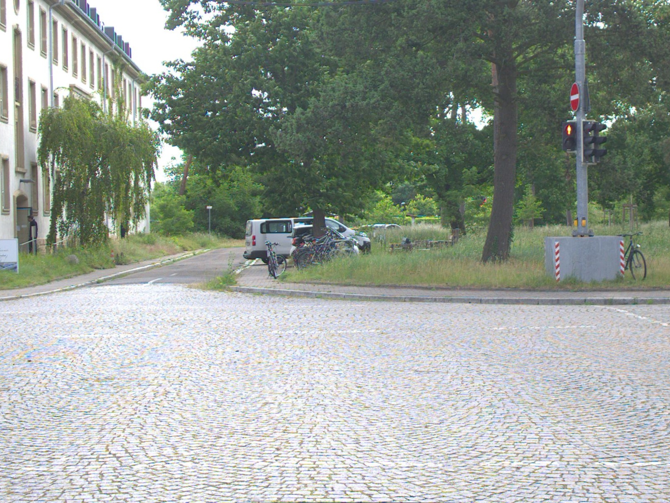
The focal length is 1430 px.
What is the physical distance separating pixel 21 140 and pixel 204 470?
4814cm

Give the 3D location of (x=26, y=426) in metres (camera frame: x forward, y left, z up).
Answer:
(11.03, 2.37, -1.33)

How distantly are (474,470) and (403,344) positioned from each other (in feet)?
29.4

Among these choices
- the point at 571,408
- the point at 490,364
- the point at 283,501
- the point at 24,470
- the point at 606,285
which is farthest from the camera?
the point at 606,285

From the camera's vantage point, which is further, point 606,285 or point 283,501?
point 606,285

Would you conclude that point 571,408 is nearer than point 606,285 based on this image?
Yes

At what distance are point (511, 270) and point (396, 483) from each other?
73.9 ft

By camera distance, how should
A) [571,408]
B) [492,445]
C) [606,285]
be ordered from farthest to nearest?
[606,285]
[571,408]
[492,445]

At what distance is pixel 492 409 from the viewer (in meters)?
11.4

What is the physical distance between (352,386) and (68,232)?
48.5m

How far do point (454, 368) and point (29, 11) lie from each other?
45839 millimetres

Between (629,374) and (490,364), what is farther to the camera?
(490,364)

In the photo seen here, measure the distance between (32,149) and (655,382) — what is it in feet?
156

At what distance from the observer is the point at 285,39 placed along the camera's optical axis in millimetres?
48137

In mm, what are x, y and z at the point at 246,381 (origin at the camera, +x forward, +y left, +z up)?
(13591, 844, -1222)

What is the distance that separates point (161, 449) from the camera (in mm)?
9527

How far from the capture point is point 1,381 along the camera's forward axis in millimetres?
14100

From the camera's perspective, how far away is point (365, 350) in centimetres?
1705

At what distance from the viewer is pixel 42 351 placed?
1760 centimetres

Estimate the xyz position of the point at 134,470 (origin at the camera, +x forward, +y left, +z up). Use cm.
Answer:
(886, 124, -134)

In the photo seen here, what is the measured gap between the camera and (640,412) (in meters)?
11.2

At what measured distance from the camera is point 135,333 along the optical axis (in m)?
20.0

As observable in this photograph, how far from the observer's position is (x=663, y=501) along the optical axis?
310 inches
